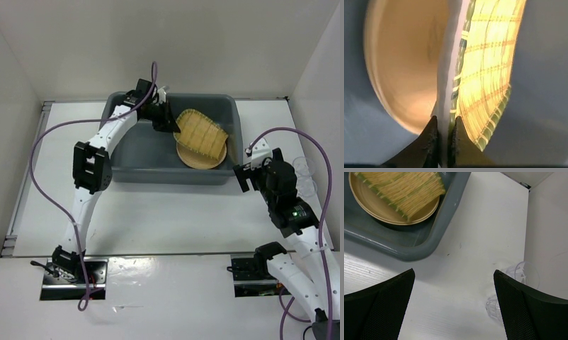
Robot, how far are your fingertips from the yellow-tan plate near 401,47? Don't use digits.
Ten centimetres.
